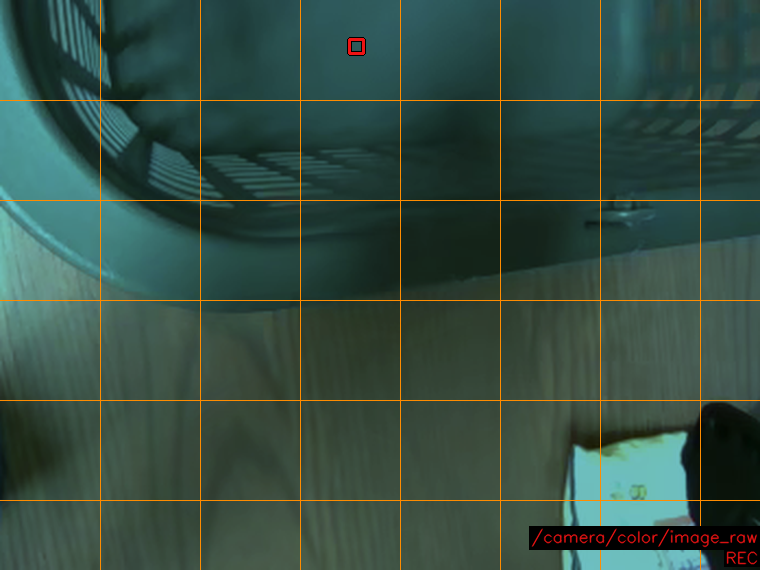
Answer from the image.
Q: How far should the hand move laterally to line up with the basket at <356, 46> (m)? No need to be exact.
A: 0.01 meters right.
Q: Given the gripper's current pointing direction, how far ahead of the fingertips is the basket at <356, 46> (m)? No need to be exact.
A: 0.36 meters.
